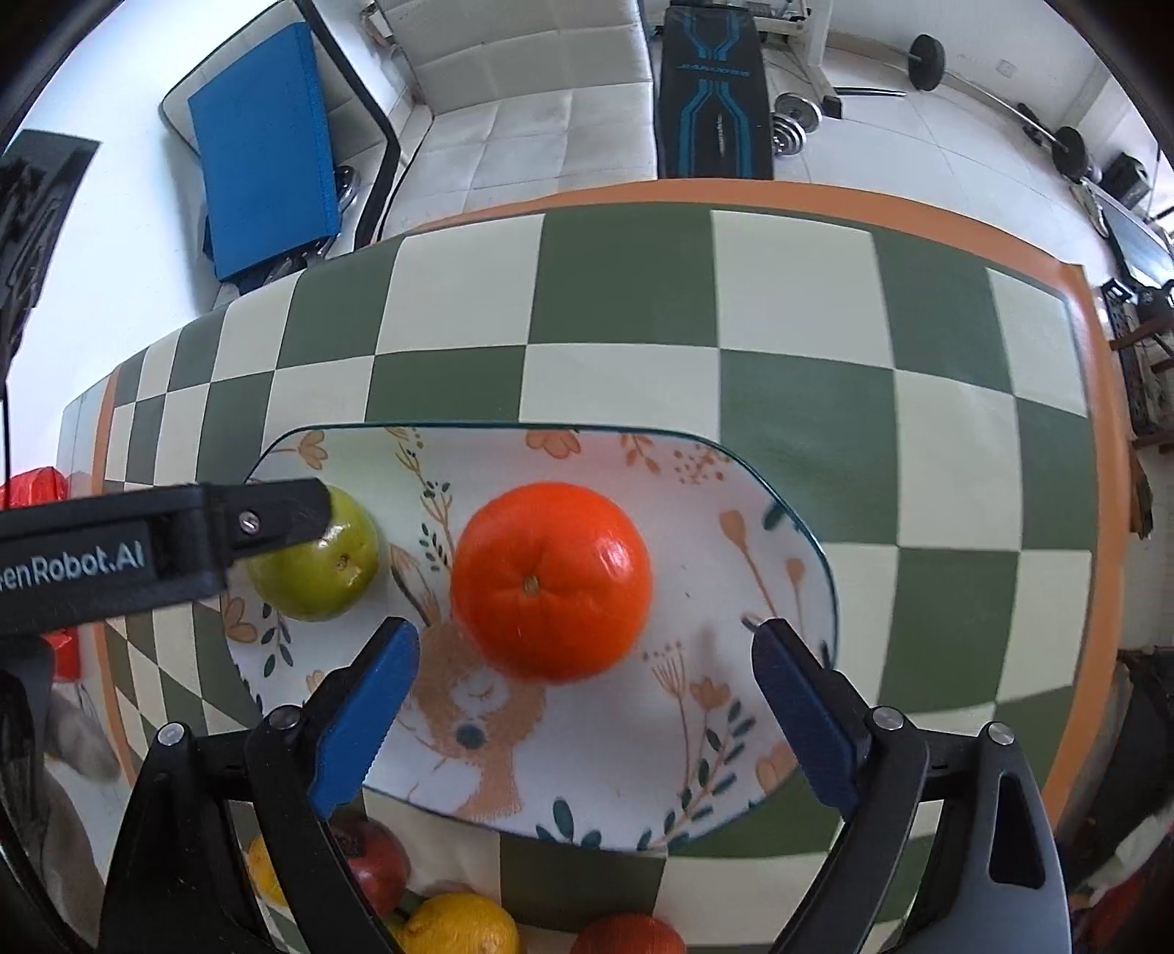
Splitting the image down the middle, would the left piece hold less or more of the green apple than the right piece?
more
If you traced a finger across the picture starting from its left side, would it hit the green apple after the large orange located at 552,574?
no
